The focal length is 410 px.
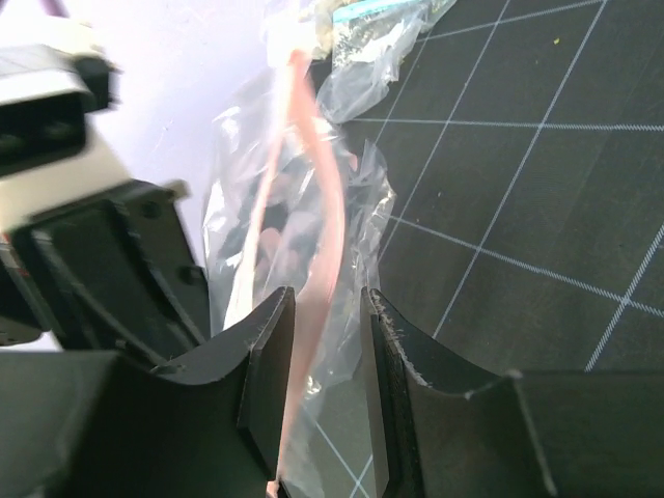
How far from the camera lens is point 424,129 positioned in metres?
0.43

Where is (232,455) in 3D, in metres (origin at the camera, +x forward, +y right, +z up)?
(0.073, -0.018, -0.037)

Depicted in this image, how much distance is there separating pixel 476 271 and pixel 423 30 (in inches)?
12.45

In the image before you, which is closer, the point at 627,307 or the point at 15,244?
the point at 15,244

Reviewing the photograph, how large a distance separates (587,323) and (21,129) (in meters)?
0.30

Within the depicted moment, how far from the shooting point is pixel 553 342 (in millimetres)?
253

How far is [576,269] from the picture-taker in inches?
10.15

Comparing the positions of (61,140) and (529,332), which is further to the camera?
(529,332)

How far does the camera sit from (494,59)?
1.253 feet

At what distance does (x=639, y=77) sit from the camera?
26.8cm

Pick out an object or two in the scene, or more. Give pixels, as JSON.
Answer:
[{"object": "zipper", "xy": [331, 208]}]

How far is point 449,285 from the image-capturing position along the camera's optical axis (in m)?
0.33

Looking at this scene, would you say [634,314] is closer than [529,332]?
Yes

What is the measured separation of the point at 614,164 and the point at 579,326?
0.356 ft

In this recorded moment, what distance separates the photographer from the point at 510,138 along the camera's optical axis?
0.33m

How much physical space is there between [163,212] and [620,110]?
29.4 cm

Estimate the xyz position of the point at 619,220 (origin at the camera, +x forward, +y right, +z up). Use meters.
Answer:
(0.248, 0.176, 0.017)

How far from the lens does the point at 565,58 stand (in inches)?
12.55
